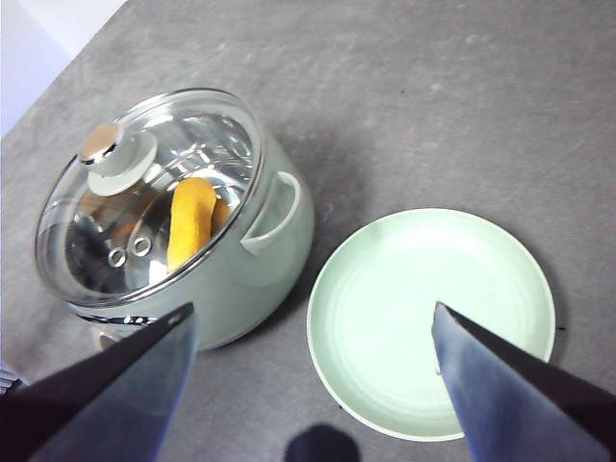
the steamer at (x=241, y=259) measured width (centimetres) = 21.9
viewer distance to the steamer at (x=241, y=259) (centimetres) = 35.3
